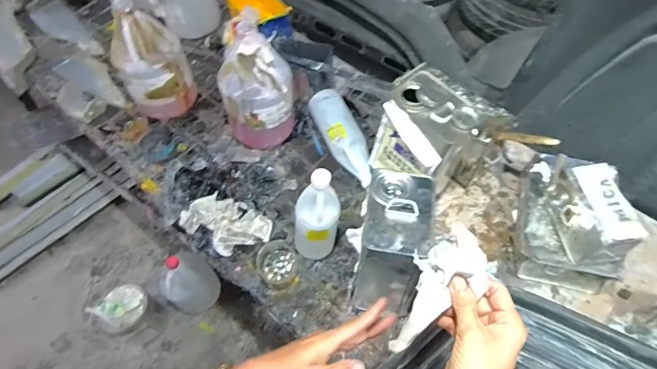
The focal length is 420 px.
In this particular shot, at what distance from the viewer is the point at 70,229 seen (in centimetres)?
176.5

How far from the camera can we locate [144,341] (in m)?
1.528

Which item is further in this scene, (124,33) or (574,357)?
(124,33)

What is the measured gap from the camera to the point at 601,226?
0.686m

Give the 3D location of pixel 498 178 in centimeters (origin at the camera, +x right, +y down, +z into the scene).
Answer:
(39.8, -1.4, 97.6)

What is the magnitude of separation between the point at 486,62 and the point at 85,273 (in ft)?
6.209

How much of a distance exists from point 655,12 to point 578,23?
0.620ft

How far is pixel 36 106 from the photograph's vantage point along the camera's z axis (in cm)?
191.4

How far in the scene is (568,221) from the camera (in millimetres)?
759

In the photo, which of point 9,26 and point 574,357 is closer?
point 574,357

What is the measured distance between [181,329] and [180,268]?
30.3 cm

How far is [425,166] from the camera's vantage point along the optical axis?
783 mm

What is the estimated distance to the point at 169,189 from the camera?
37.53 inches

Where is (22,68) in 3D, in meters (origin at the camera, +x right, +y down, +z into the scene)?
(-0.867, -0.328, 1.180)

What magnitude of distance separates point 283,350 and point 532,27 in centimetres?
169.0

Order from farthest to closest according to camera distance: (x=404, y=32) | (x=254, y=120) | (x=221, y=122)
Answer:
(x=404, y=32) > (x=221, y=122) > (x=254, y=120)

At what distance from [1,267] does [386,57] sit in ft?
5.945

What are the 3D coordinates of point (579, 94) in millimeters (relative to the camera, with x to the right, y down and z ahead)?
(858, -306, 1423)

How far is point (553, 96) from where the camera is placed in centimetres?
146.9

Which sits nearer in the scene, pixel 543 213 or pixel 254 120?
pixel 543 213

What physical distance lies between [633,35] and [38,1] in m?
1.814

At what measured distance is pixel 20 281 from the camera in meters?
1.653

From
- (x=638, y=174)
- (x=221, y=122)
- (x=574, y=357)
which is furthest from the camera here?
(x=638, y=174)
